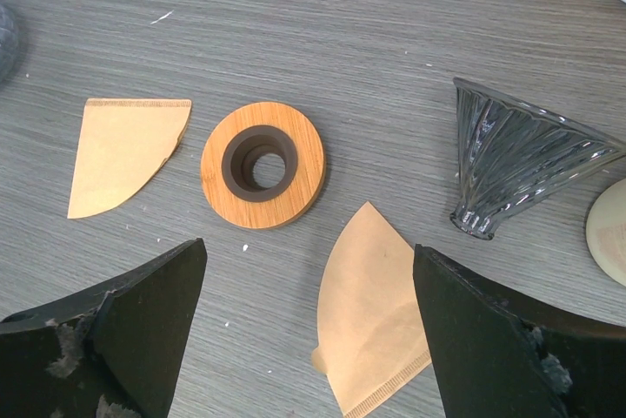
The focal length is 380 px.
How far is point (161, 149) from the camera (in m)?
0.335
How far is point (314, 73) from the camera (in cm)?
31.7
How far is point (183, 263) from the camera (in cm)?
12.8
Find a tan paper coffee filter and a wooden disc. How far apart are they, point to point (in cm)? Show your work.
Tan paper coffee filter: pixel (372, 353), depth: about 26.8 cm
Wooden disc: pixel (267, 128), depth: about 29.0 cm
Difference across the image: about 18.2 cm
Depth difference = 29.0 - 26.8 = 2.2 cm
Distance = sqrt(difference across the image^2 + depth difference^2) = sqrt(18.2^2 + 2.2^2) = 18.3 cm
